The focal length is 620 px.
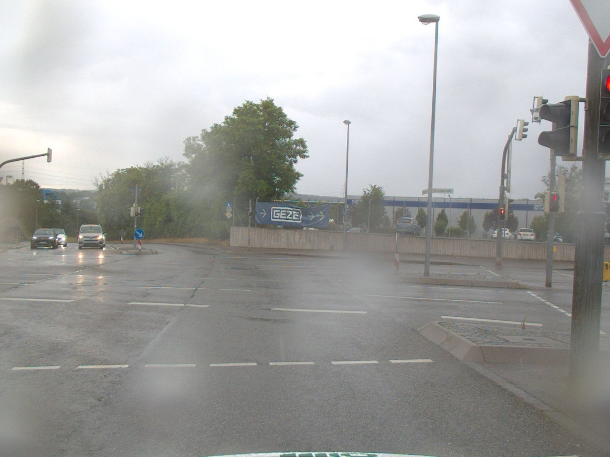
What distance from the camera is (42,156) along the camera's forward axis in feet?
135

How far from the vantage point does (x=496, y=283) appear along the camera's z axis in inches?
718

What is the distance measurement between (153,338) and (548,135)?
554 cm

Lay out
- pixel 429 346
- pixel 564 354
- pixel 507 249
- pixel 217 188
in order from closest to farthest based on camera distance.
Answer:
1. pixel 564 354
2. pixel 429 346
3. pixel 507 249
4. pixel 217 188

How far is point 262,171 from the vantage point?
4836 cm

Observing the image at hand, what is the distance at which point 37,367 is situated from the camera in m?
6.68

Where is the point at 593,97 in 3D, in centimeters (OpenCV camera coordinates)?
(297, -129, 639)

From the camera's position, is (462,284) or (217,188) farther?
(217,188)

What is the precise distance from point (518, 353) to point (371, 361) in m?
1.82

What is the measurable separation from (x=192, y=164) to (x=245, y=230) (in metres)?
17.7

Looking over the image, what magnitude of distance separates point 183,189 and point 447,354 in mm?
66419

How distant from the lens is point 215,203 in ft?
184

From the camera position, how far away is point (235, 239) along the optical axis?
1833 inches

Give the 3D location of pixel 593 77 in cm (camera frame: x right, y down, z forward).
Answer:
(296, -147, 634)

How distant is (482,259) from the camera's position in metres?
32.7

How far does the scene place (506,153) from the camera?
3120cm

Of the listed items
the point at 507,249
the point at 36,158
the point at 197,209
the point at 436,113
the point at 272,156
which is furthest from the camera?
the point at 197,209

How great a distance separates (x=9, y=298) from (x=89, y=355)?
6.78 metres

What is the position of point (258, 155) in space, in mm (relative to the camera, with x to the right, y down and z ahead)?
(-3628, -5460, 48025)

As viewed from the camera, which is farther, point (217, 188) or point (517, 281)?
point (217, 188)

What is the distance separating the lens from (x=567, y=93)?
6.47 meters

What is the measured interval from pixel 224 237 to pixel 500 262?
2720 cm

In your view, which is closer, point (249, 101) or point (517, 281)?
point (517, 281)
